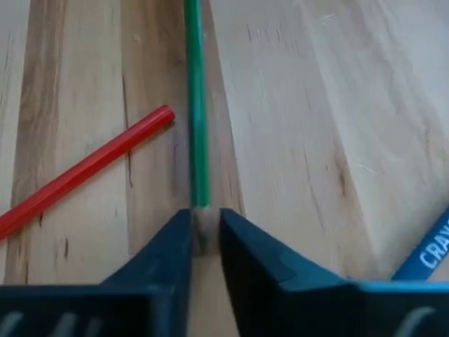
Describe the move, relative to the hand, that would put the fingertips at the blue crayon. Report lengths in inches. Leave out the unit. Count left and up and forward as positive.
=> -3.1, -0.1, -0.3
